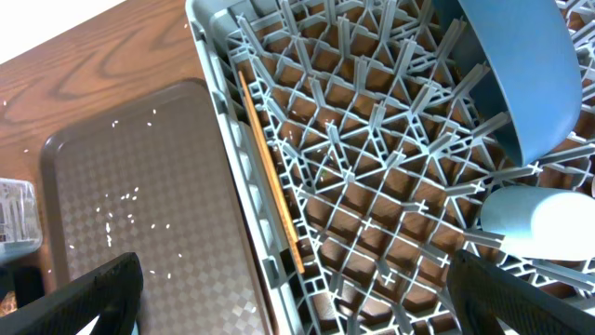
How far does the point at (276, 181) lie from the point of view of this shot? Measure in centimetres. 38 centimetres
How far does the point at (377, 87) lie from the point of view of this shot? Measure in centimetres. 39 centimetres
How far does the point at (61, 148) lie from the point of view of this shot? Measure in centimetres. 48 centimetres
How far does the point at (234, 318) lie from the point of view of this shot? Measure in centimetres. 39 centimetres
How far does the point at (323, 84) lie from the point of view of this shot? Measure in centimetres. 41 centimetres
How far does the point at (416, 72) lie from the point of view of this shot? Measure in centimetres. 38 centimetres
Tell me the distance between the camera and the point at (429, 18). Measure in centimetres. 38 centimetres
